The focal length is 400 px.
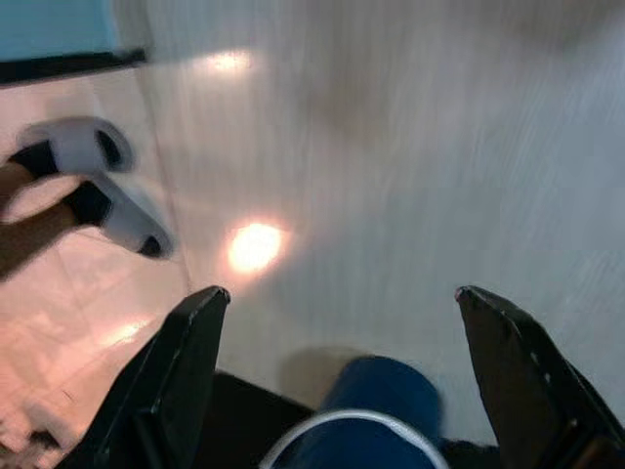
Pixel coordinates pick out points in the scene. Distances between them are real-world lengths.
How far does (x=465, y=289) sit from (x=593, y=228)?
1.542 feet

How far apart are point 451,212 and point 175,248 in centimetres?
54.1

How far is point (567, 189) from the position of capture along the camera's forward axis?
470 millimetres

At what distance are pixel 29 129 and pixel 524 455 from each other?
91.2 cm

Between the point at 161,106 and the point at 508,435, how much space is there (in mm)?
684

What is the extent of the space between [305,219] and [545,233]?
0.339 m

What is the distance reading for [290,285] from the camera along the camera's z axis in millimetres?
722

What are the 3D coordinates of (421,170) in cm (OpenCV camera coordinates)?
(14.2, -8.4, 52.9)

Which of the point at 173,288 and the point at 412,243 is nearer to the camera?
the point at 412,243

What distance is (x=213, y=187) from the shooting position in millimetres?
685

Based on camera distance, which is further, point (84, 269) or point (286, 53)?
point (84, 269)

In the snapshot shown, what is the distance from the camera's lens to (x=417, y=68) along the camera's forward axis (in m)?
0.475

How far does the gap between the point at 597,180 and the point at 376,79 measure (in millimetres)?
285

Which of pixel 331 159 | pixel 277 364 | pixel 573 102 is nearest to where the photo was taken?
pixel 573 102

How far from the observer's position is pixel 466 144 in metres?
0.491

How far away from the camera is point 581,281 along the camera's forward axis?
20.13 inches

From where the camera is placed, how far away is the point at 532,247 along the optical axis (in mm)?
517

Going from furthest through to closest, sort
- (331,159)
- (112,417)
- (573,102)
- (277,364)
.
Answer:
1. (277,364)
2. (331,159)
3. (573,102)
4. (112,417)

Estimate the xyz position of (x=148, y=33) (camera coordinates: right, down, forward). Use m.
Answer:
(-0.252, -0.302, 0.597)

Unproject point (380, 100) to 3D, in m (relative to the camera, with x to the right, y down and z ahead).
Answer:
(0.083, -0.171, 0.508)

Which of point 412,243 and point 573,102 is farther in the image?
point 412,243

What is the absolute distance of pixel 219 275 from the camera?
790mm

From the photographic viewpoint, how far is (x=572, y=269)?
509 millimetres
